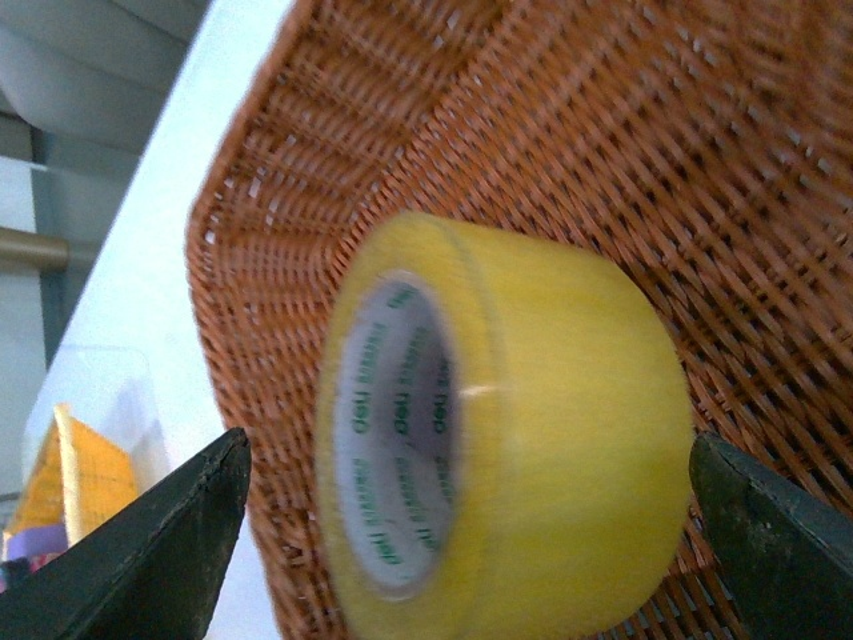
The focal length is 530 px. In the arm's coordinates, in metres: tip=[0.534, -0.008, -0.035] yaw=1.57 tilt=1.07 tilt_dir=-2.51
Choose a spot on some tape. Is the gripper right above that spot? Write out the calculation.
Tape: pixel (507, 428)
Where the gripper would land: (468, 444)
Offset right in the image ≈ 0.010 m
Offset up in the image ≈ 0.002 m
Image right, in the arm's axes = (cos(yaw), sin(yaw)) = (cos(1.57), sin(1.57)) = (0.001, 1.000)
Image up, in the arm's axes = (-sin(yaw), cos(yaw)) = (-1.000, 0.001)
Move = offset right × image right + offset up × image up = 0.010 × (0.001, 1.000) + 0.002 × (-1.000, 0.001) = (-0.002, 0.010) m
Target = tip + move = (0.534, -0.008) + (-0.002, 0.010) = (0.532, 0.002) m
Distance to move = √((-0.002)² + 0.010²) = 0.010 m
Lined up (within 0.02 m)? 0.010 < 0.02, so yes
